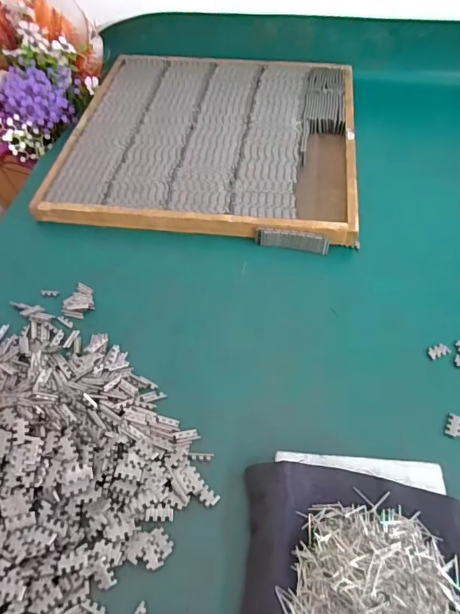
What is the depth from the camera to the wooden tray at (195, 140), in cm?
66.4
